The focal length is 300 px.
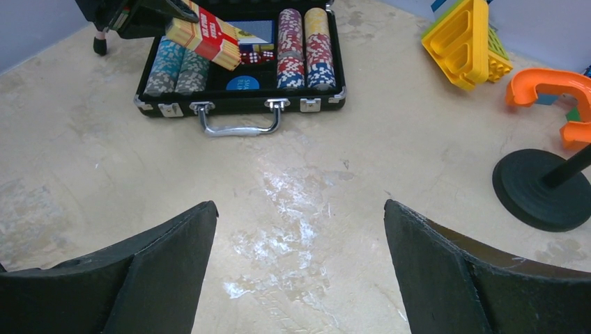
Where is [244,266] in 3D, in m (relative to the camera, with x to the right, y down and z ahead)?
(-0.063, 0.106, 0.335)

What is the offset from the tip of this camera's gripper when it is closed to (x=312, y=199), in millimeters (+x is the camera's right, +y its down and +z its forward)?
(16, 9, 228)

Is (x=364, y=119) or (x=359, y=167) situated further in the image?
(x=364, y=119)

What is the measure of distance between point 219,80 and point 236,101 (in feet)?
0.258

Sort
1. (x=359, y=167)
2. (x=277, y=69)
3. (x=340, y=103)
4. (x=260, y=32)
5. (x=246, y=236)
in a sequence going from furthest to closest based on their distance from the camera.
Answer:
(x=260, y=32)
(x=277, y=69)
(x=340, y=103)
(x=359, y=167)
(x=246, y=236)

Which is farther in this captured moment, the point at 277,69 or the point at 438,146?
the point at 277,69

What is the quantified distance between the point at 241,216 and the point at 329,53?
0.266 m

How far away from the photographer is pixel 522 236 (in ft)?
1.138

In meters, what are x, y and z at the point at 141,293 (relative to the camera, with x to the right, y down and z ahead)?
(-0.042, 0.032, 0.079)

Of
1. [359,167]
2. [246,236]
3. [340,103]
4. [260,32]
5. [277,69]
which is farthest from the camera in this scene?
[260,32]

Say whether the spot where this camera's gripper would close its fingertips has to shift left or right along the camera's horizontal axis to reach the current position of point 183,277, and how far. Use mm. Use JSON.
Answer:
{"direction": "left", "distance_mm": 40}

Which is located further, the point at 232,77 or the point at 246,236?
the point at 232,77

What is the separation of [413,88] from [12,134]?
0.602 metres

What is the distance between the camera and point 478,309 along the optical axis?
71 millimetres

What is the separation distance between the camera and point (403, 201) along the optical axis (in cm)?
37.2

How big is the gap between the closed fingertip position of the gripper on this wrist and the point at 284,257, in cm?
20.5

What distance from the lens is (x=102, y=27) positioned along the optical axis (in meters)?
0.299

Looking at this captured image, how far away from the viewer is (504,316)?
0.062 m

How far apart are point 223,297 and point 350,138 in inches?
10.09

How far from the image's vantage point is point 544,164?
1.238 feet

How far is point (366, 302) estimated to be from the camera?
0.315 meters

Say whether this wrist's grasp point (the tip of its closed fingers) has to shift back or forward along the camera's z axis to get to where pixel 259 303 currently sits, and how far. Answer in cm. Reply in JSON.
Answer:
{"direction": "forward", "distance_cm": 16.8}

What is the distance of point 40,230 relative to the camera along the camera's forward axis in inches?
14.21

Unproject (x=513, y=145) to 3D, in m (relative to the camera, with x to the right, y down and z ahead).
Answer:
(0.291, -0.036, 0.411)

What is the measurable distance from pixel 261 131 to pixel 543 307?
388mm

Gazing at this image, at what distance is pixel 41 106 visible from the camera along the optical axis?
0.463 m

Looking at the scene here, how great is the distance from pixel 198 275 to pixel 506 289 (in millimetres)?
105
